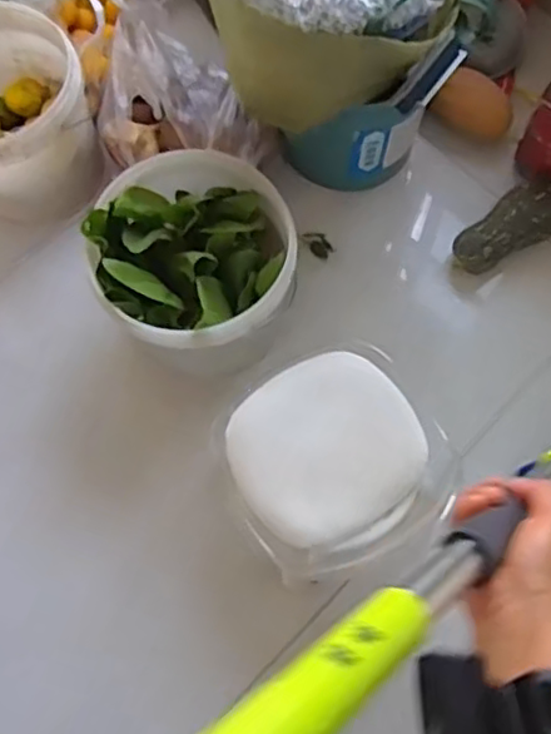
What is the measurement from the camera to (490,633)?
41.9 centimetres

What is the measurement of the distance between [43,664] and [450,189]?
1.024 metres

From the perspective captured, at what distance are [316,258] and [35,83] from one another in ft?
1.746

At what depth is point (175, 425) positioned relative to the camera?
1.261 metres

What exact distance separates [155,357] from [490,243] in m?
0.560

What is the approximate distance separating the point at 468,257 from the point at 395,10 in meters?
0.432

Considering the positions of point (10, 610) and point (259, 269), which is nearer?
point (259, 269)

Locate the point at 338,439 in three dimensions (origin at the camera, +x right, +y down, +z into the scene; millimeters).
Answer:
(85, 93, 999)

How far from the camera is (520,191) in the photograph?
3.940 feet

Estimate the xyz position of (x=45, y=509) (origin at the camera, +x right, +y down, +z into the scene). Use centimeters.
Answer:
(-36.2, 22.4, 126.1)

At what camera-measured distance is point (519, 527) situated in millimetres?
457

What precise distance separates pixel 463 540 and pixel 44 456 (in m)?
0.960

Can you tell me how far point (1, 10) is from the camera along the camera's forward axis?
45.59 inches

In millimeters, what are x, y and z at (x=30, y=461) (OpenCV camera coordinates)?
(-387, 149, 1264)

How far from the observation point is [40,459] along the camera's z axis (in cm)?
126.6

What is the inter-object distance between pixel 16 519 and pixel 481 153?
0.984 metres

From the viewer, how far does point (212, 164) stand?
1084 mm

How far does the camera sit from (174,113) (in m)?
1.220

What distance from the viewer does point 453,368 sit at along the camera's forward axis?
126.0 cm

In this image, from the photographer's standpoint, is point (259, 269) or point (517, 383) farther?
point (517, 383)

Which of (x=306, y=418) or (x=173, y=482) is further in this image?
(x=173, y=482)
